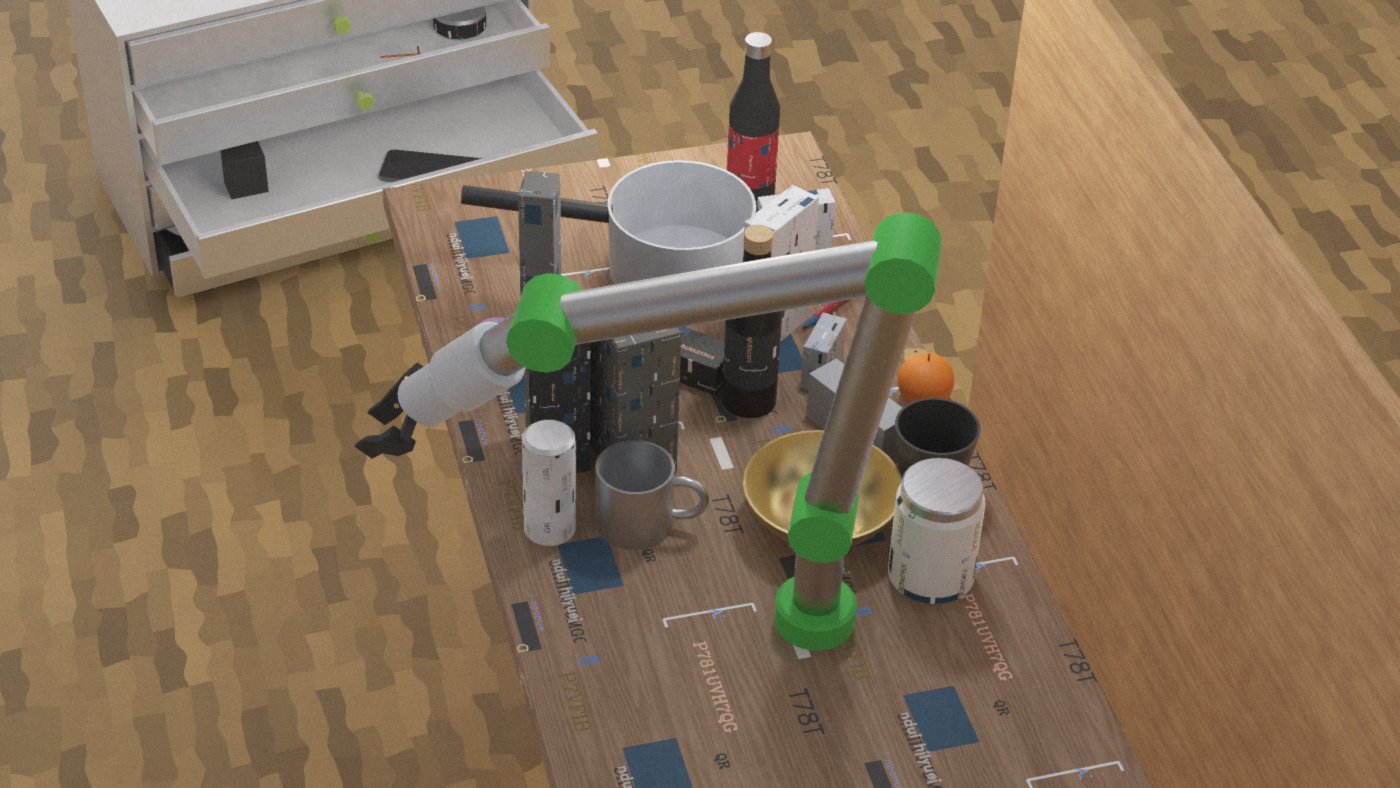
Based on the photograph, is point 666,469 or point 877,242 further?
point 666,469

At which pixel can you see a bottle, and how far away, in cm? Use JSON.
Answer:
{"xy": [752, 346], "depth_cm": 257.8}

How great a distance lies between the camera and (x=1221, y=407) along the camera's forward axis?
2.65 meters

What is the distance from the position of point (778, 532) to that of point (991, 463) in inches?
40.14

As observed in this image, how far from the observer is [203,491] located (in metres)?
3.46

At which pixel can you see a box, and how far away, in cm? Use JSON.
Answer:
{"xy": [823, 345], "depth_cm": 264.7}

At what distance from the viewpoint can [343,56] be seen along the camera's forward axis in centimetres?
381.0

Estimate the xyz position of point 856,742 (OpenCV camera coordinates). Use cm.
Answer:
(14.9, 33.1, 230.3)

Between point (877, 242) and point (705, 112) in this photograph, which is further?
point (705, 112)

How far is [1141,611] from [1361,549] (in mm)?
597

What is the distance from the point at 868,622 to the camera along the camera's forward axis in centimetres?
242.1

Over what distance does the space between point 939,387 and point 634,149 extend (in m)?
1.59

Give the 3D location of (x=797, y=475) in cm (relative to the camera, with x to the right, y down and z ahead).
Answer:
(10.3, 8.6, 255.9)

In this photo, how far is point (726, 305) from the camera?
2.12m

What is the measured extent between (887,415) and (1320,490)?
0.45 meters

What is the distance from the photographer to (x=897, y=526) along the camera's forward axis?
94.69 inches

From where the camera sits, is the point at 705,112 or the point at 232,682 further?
the point at 705,112

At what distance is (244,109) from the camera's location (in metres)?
3.59

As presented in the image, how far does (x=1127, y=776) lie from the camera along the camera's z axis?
2.28m
